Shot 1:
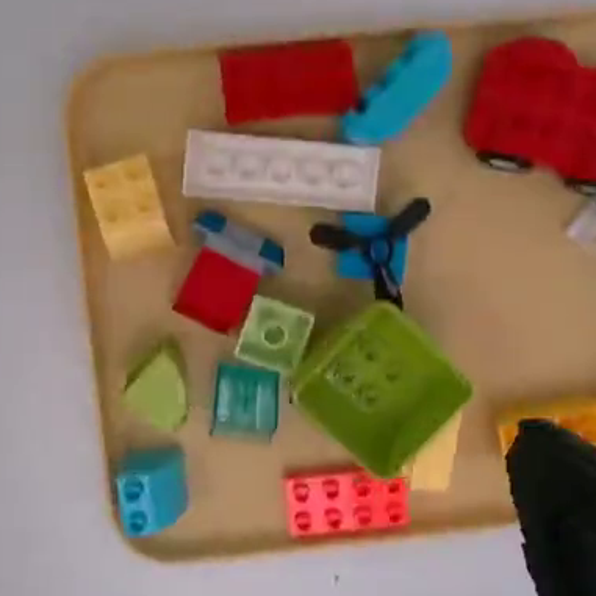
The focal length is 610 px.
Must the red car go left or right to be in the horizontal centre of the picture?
left
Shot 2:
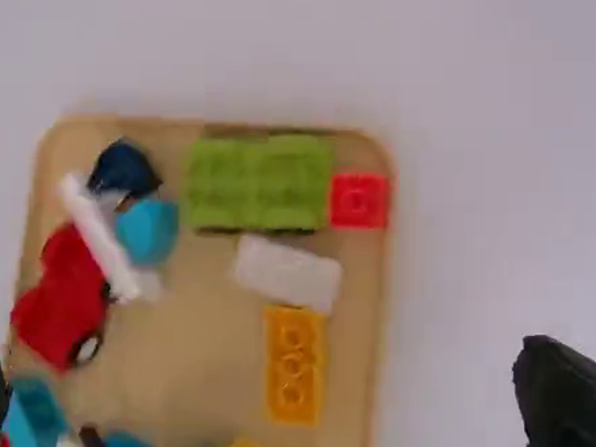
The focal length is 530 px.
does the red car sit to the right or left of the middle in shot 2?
left
